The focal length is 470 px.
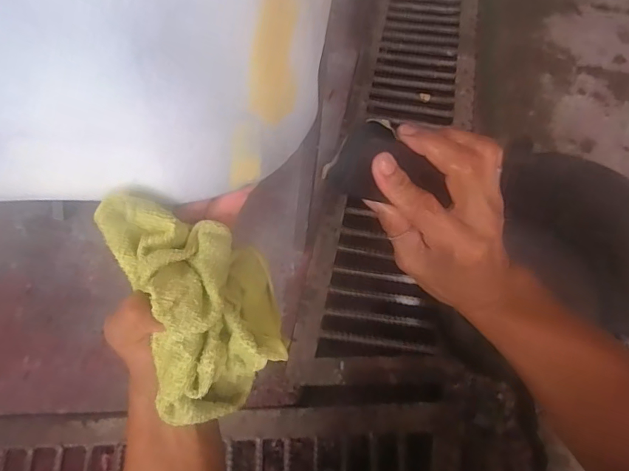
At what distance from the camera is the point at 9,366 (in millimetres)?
853

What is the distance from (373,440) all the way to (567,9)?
1.338 metres

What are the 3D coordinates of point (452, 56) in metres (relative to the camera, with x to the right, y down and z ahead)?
(0.386, -0.503, 1.322)

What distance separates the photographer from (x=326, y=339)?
0.876 metres

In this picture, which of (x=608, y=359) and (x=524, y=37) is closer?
(x=608, y=359)

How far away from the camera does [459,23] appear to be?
55.13 inches

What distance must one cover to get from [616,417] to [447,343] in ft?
1.912

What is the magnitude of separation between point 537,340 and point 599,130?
1.008 m

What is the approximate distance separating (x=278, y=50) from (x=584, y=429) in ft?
1.044

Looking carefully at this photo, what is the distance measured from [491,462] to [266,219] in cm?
61.2

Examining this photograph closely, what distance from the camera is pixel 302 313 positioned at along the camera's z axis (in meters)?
0.905

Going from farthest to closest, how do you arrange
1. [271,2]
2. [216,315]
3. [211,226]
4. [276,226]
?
[276,226] > [211,226] > [216,315] > [271,2]

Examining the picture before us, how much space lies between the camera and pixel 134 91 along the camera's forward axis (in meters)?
0.231

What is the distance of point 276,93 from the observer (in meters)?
0.268

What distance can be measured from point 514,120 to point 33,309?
3.816 feet

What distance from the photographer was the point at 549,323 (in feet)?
1.146

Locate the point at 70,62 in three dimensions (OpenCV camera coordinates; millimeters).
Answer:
(-119, -85, 224)

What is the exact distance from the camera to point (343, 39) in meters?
1.343

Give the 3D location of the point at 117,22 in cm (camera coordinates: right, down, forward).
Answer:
(-9.0, -9.7, 20.9)

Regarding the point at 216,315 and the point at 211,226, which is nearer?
the point at 216,315

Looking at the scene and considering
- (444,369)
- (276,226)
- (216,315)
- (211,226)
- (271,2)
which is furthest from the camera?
(276,226)

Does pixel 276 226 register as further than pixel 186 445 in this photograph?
Yes

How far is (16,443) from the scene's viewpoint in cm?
79.9
